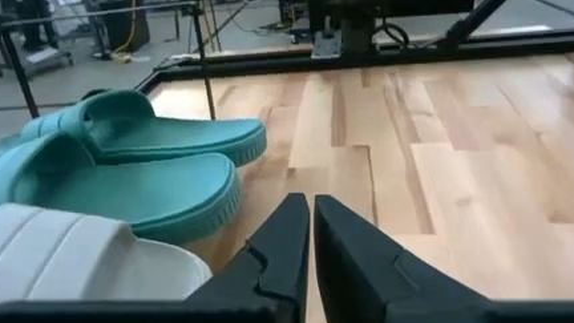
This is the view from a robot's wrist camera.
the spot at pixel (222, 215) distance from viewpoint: 323 mm
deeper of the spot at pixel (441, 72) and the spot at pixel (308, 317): the spot at pixel (441, 72)
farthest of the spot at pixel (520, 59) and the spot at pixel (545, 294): the spot at pixel (520, 59)
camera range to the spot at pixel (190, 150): 382 mm
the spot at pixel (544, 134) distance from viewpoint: 489 mm
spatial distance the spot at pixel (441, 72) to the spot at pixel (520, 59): 133 mm
